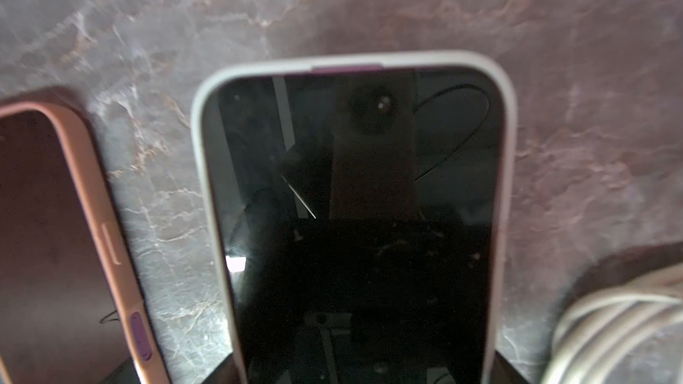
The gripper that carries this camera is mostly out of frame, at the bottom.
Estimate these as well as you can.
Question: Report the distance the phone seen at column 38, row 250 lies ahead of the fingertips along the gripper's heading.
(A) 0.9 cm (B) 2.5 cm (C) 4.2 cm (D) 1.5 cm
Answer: (C)

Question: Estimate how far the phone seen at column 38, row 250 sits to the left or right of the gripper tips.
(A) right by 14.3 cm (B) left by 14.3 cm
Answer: (B)

